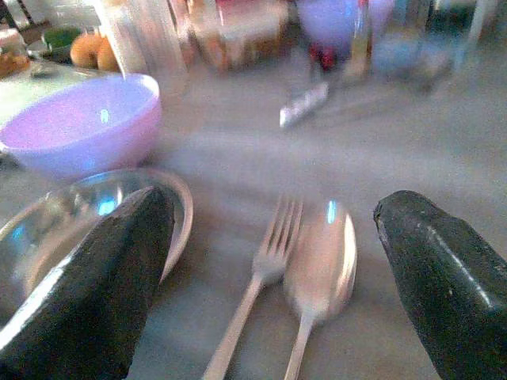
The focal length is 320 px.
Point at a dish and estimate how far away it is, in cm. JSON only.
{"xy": [40, 237], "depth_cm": 23.2}
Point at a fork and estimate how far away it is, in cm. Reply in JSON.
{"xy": [277, 245], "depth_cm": 19.4}
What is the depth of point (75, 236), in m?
0.232
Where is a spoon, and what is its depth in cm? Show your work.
Location: (321, 271)
Endpoints: (284, 281), (346, 302)
Size in pixels = sqrt((346 - 284)^2 + (302 - 281)^2) = 65 px
True size ≈ 3.3 cm
Depth = focal length * true size / size in pixels = 320 * 3.3 / 65 = 16.2 cm
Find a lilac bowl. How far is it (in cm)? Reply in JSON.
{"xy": [73, 126], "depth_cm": 32.5}
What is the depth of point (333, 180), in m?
0.238
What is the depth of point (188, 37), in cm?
43.5
